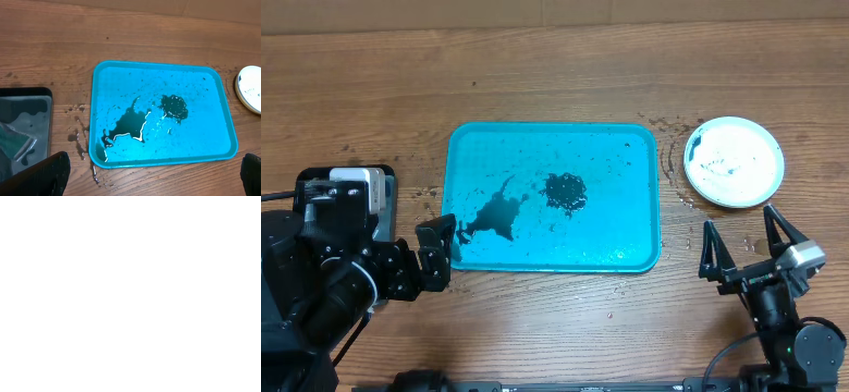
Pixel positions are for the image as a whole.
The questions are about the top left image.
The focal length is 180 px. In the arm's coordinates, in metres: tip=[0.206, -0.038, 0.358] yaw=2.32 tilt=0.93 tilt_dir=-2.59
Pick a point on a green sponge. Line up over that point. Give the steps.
Green sponge: pixel (5, 138)
Spot straight below the gripper: (115, 177)
Offset right in the image ≈ -0.250 m
Offset up in the image ≈ 0.074 m
Image right, in the arm's axes = (cos(yaw), sin(yaw)) = (cos(2.32), sin(2.32)) = (-0.681, 0.732)
Image up, in the arm's axes = (-sin(yaw), cos(yaw)) = (-0.732, -0.681)
Move = offset right · image right + offset up · image up = -0.250 · (-0.681, 0.732) + 0.074 · (-0.732, -0.681) = (0.116, -0.233) m
New position = tip + move = (0.206, -0.038) + (0.116, -0.233) = (0.322, -0.271) m
Distance to move = √(0.116² + (-0.233)²) = 0.260 m
Lined up before moving (within 0.02 m)? 0.260 ≥ 0.02, so no
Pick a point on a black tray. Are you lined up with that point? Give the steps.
Black tray: pixel (49, 110)
Spot straight below the gripper: (115, 177)
Offset right in the image ≈ -0.180 m
Offset up in the image ≈ 0.151 m
Image right, in the arm's axes = (cos(yaw), sin(yaw)) = (cos(2.32), sin(2.32)) = (-0.681, 0.732)
Image up, in the arm's axes = (-sin(yaw), cos(yaw)) = (-0.732, -0.681)
Move = offset right · image right + offset up · image up = -0.180 · (-0.681, 0.732) + 0.151 · (-0.732, -0.681) = (0.012, -0.235) m
New position = tip + move = (0.206, -0.038) + (0.012, -0.235) = (0.218, -0.273) m
Distance to move = √(0.012² + (-0.235)²) = 0.235 m
Lined up (within 0.02 m)? 0.235 ≥ 0.02, so no
